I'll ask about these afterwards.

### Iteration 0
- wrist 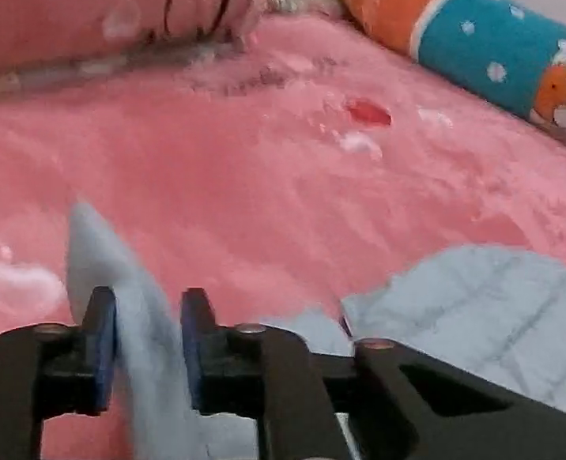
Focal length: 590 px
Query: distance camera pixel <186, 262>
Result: 14.2 inches
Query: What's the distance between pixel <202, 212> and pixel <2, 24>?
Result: 10.9 inches

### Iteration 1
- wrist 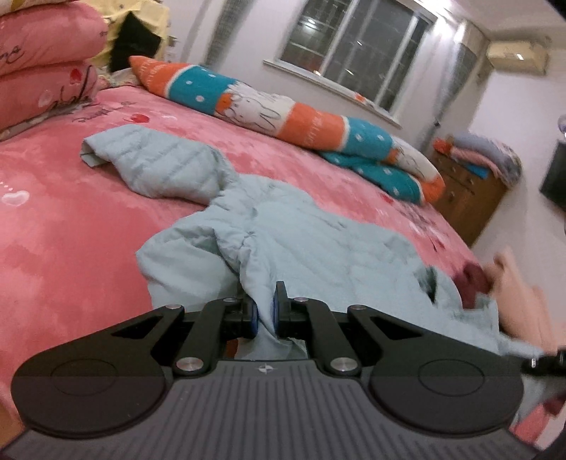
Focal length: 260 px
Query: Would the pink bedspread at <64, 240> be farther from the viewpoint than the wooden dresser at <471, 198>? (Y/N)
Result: N
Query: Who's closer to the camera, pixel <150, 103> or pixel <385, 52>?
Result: pixel <150, 103>
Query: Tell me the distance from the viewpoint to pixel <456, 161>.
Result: 68.0 inches
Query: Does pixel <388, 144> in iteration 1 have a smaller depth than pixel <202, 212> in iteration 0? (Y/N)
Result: N

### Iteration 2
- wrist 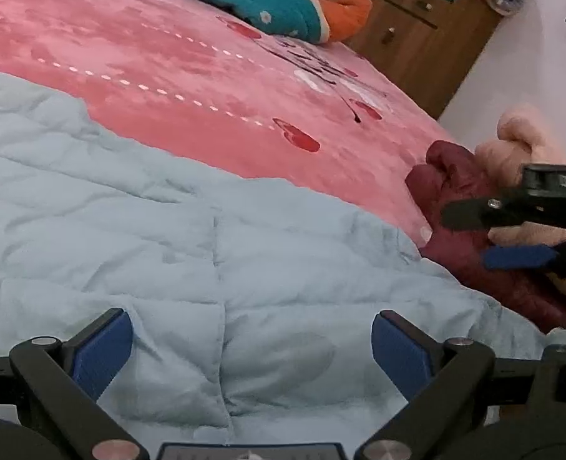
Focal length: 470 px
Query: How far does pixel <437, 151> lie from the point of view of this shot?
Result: 20.4 inches
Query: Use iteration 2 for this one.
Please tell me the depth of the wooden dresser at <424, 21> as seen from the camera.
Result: 65.1 inches
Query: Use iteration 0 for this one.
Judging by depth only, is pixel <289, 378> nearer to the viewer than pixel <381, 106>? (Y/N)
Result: Y
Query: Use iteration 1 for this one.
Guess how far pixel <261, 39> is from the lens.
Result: 78.0 inches
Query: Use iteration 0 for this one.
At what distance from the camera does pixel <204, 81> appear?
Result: 25.2 inches
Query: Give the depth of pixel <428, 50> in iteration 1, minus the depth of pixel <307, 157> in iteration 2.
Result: 53.7 inches
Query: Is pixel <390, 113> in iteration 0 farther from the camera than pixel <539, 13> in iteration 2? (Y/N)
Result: N
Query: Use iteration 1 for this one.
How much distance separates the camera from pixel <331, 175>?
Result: 33.2 inches
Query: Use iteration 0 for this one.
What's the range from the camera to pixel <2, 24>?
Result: 18.9 inches
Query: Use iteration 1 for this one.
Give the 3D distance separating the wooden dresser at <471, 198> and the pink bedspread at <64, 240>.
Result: 82.7 inches
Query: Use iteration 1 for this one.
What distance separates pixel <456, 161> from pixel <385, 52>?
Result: 49.9 inches
